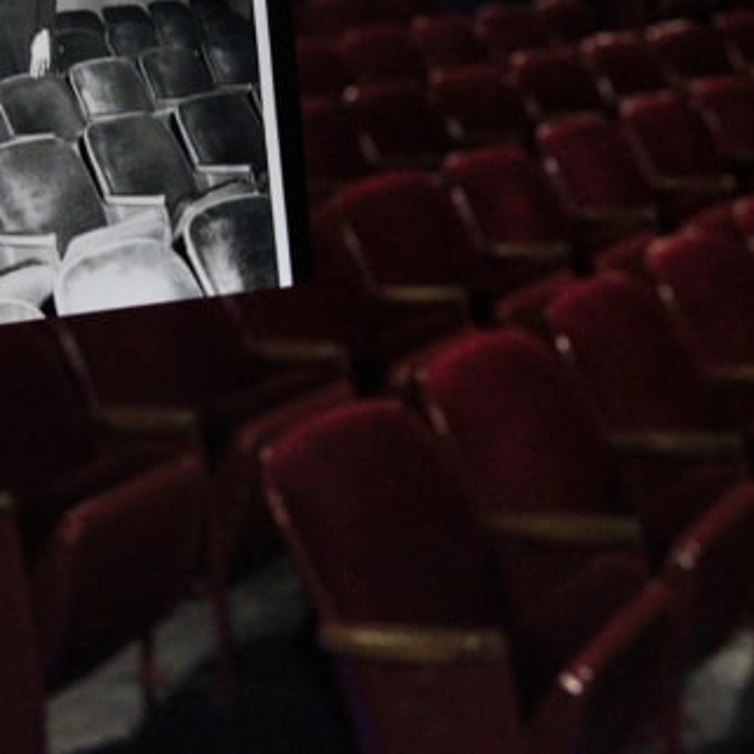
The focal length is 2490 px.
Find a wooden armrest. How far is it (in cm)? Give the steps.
Location: (414, 642)
Endpoints: (320, 637), (508, 649)
Span in pixels = √((508 - 320)² + (649 - 637)²) = 188 px
True span ≈ 25.3 cm
Depth = focal length × true span / span in pixels = 2490 × 25.3 / 188 = 335.1 cm
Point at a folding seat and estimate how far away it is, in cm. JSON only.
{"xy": [600, 489], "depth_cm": 424.4}
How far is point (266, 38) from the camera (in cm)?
187.6
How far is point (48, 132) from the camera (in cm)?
183.0
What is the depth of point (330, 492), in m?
3.636
